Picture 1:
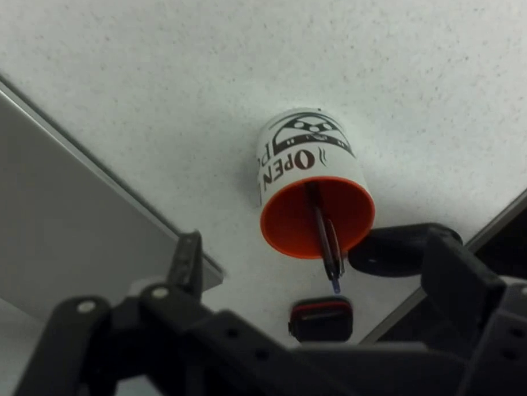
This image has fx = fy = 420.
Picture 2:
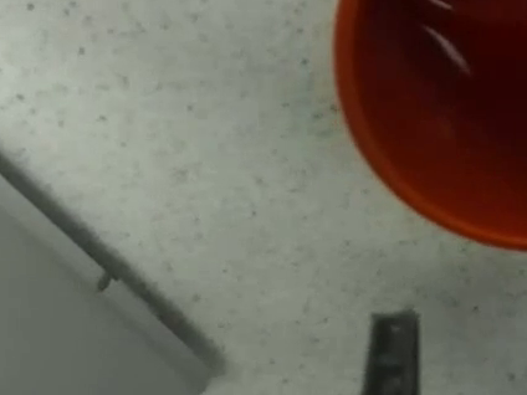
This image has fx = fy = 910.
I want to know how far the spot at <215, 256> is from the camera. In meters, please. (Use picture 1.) About 0.466 m from the camera.
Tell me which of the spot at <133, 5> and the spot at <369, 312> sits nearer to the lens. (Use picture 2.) The spot at <133, 5>, by the look of it.
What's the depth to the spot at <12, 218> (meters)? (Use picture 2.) The spot at <12, 218> sits about 0.266 m away.
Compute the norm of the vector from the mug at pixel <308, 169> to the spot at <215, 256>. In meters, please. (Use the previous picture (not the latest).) roughly 0.216 m
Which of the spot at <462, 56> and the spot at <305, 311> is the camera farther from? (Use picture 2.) The spot at <305, 311> lies farther out.
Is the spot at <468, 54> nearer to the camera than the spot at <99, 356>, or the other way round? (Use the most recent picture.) It's the spot at <468, 54>.
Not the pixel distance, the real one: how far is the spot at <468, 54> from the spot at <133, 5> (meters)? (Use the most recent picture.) roughly 0.086 m
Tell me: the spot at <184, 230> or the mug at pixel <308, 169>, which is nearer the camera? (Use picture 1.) The mug at pixel <308, 169> is the nearer one.
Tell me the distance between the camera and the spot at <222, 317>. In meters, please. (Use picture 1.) It's roughly 0.097 m from the lens.
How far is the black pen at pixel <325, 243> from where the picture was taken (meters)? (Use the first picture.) 0.326 m.
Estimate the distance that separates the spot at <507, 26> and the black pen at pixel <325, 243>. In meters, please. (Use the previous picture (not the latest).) It comes to 0.208 m.
